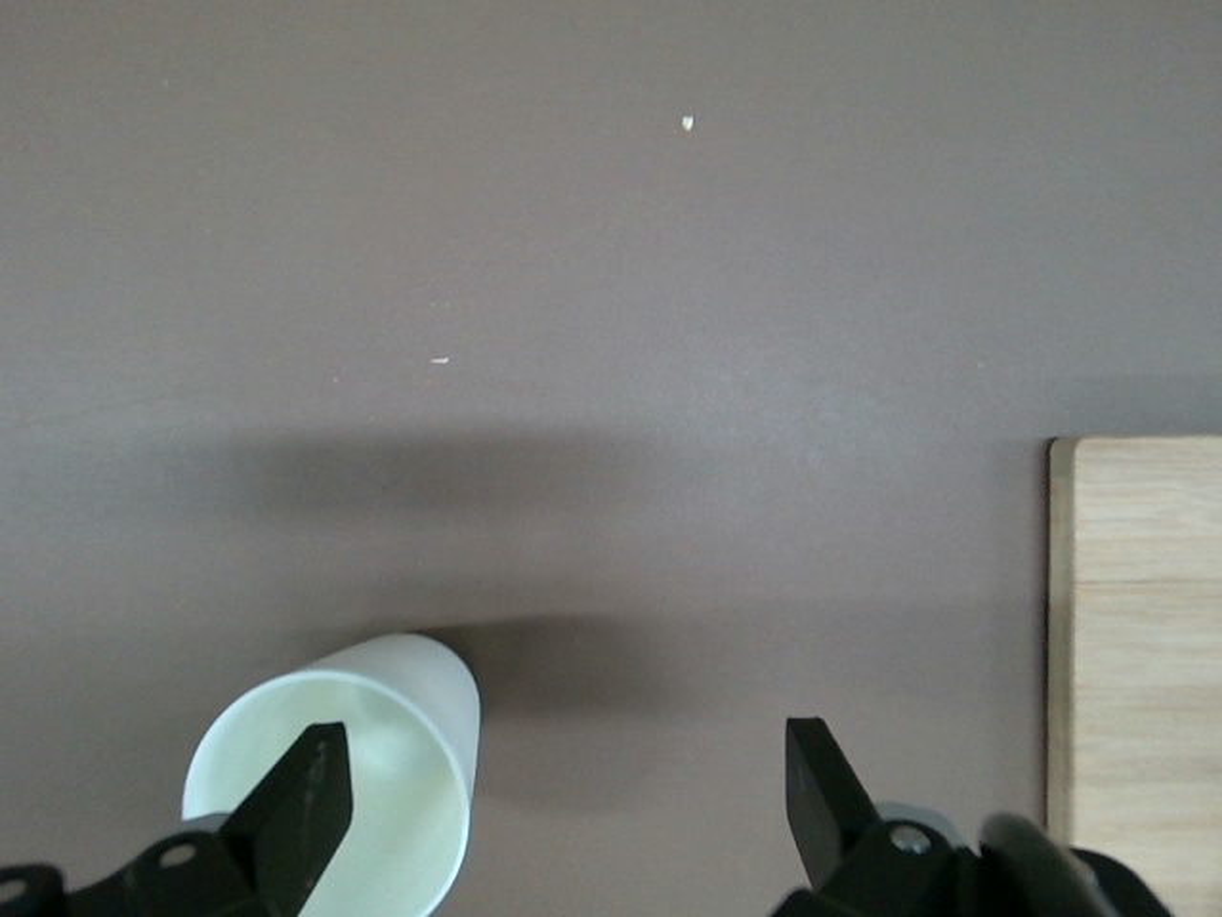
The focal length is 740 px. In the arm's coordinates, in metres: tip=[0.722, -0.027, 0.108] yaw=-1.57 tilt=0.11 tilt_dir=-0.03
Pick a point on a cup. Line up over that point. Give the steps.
Cup: pixel (405, 698)
Where the gripper would land: (582, 621)
Offset right in the image ≈ -0.044 m
Offset up in the image ≈ -0.002 m
Image right, in the arm's axes = (cos(yaw), sin(yaw)) = (cos(-1.57), sin(-1.57)) = (0.001, -1.000)
Image up, in the arm's axes = (-sin(yaw), cos(yaw)) = (1.000, 0.001)
Move = offset right × image right + offset up × image up = -0.044 × (0.001, -1.000) + (-0.002) × (1.000, 0.001) = (-0.002, 0.044) m
Goal = tip + move = (0.722, -0.027) + (-0.002, 0.044) = (0.720, 0.017) m
Distance to move = √((-0.002)² + 0.044²) = 0.044 m
Lined up before moving (within 0.02 m)? 0.044 ≥ 0.02, so no
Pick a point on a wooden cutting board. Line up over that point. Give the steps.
Wooden cutting board: pixel (1135, 572)
Where the gripper would land: (582, 621)
Offset right in the image ≈ 0.198 m
Offset up in the image ≈ 0.018 m
Image right, in the arm's axes = (cos(yaw), sin(yaw)) = (cos(-1.57), sin(-1.57)) = (0.001, -1.000)
Image up, in the arm's axes = (-sin(yaw), cos(yaw)) = (1.000, 0.001)
Move = offset right × image right + offset up × image up = 0.198 × (0.001, -1.000) + 0.018 × (1.000, 0.001) = (0.018, -0.198) m
Goal = tip + move = (0.722, -0.027) + (0.018, -0.198) = (0.740, -0.225) m
Distance to move = √(0.018² + (-0.198)²) = 0.199 m
Lined up before moving (within 0.02 m)? 0.199 ≥ 0.02, so no
